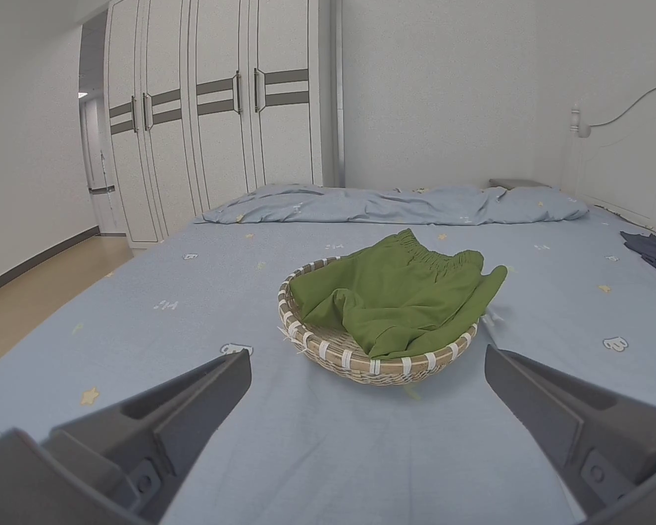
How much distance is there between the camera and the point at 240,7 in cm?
98.1

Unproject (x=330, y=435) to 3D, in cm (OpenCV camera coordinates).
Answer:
(-0.2, 18.6, 25.4)

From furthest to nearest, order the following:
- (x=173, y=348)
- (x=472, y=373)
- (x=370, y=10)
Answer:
(x=370, y=10) > (x=173, y=348) > (x=472, y=373)

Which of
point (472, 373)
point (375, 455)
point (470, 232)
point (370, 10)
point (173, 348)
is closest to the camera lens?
point (375, 455)

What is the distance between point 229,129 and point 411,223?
1.154 metres

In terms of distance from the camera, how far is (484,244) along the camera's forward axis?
645 mm

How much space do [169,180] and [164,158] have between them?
0.143 metres

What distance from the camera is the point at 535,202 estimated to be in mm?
809

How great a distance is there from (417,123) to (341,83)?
62.1 centimetres

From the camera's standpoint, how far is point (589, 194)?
94.5cm

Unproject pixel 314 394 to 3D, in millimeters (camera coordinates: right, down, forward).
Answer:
(-20, 162, 304)

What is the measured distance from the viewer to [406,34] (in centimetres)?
131.2

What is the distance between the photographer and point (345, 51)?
1430mm

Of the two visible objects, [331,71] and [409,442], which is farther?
[331,71]

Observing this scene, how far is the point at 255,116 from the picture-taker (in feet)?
4.139

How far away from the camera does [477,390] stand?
270 mm

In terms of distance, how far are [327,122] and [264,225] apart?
36.29 inches

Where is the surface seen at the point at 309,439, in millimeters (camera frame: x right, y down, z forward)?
(-25, 189, 251)

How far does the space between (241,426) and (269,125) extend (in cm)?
138.5

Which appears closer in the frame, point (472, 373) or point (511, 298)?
point (472, 373)

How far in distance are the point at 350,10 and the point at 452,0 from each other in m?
0.762

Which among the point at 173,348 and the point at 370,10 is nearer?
the point at 173,348

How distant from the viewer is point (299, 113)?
48.37 inches
